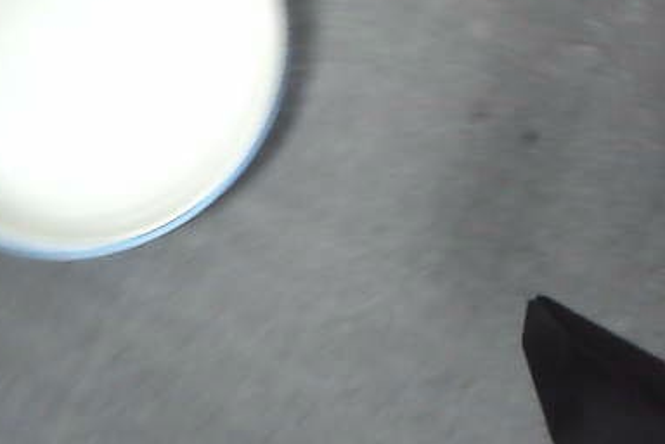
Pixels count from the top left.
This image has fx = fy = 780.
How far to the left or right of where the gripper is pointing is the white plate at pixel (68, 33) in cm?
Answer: left: 8.5
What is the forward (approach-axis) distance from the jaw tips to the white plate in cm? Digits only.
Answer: 28.0
